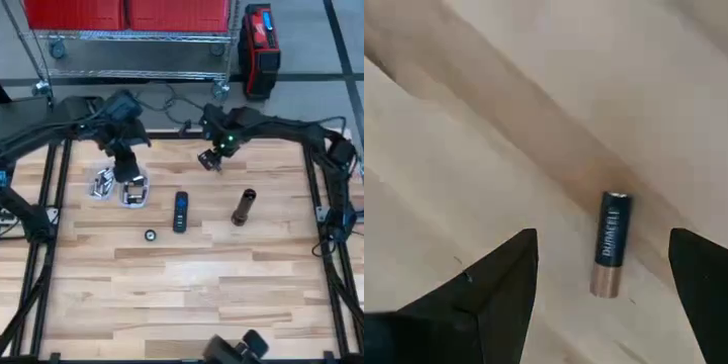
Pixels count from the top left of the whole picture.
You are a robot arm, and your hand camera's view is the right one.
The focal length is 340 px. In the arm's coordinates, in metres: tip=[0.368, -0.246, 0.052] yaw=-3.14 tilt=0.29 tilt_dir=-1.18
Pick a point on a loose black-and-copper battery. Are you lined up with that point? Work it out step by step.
Loose black-and-copper battery: pixel (609, 245)
Where the gripper would land: (610, 217)
Error right in the image ≈ 0.000 m
Error up in the image ≈ -0.014 m
Image right, in the arm's axes = (cos(yaw), sin(yaw)) = (cos(-3.14), sin(-3.14)) = (-1.000, -0.002)
Image up, in the arm's axes = (-sin(yaw), cos(yaw)) = (0.002, -1.000)
Move = error right * image right + error up * image up = 0.000 * (-1.000, -0.002) + (-0.014) * (0.002, -1.000) = (0.000, 0.014) m
New position = tip + move = (0.368, -0.246) + (0.000, 0.014) = (0.368, -0.232) m
Length of the move = sqrt(0.000^2 + 0.014^2) = 0.014 m
Lined up (within 0.02 m)? 0.014 < 0.02, so yes
